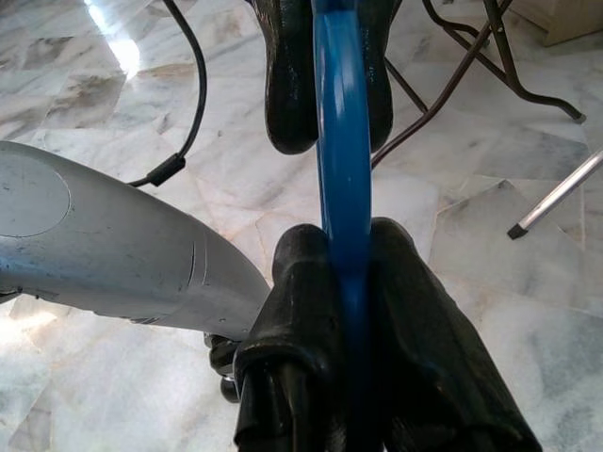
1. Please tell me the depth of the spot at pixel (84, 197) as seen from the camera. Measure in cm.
I'd estimate 21.1 cm.
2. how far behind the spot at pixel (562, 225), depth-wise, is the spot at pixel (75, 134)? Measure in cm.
The spot at pixel (75, 134) is farther by 55.7 cm.
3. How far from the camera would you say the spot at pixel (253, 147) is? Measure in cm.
116.3 cm from the camera.
